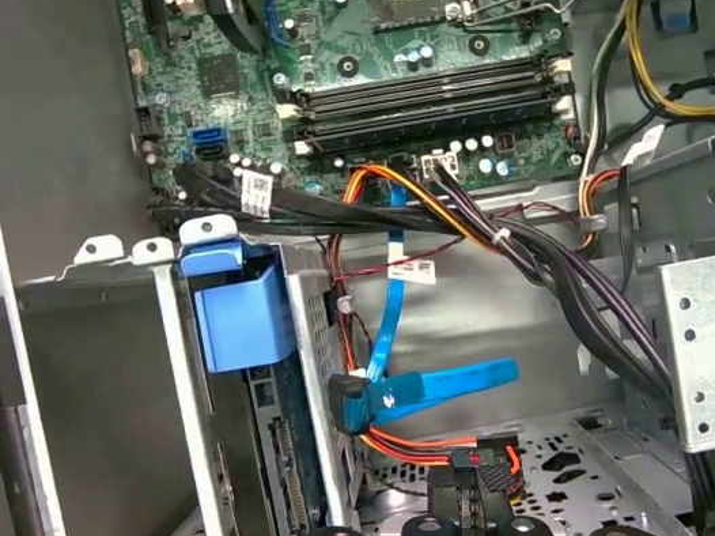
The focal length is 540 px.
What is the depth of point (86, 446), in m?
0.204
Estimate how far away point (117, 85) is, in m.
0.281
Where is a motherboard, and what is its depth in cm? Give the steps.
Position in the image: (297, 67)
Edges: (132, 74), (568, 70)
Span in pixels = sqrt((568 - 132)^2 + (74 - 70)^2) = 436 px
True span: about 23.9 cm
Distance from the camera = focal length * true span / span in pixels = 540 * 23.9 / 436 = 29.6 cm
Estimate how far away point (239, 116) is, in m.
0.301
